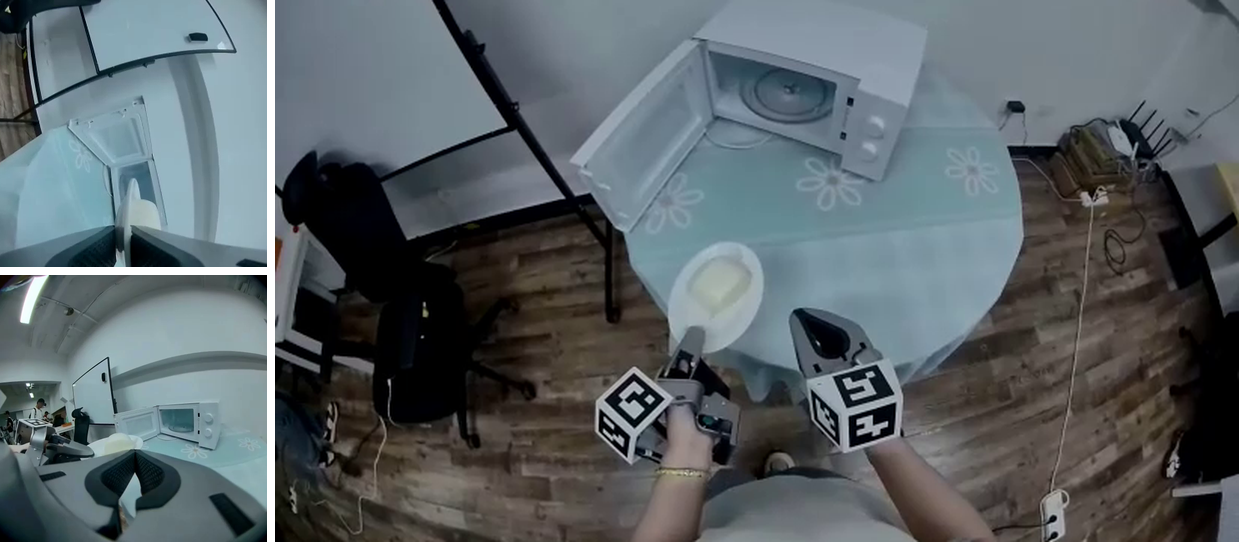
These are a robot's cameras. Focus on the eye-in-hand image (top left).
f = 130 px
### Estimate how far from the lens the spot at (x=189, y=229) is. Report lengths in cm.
approx. 94.7 cm

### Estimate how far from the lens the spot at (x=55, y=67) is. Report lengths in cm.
approx. 103.8 cm

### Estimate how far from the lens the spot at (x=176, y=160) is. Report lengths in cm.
approx. 96.8 cm

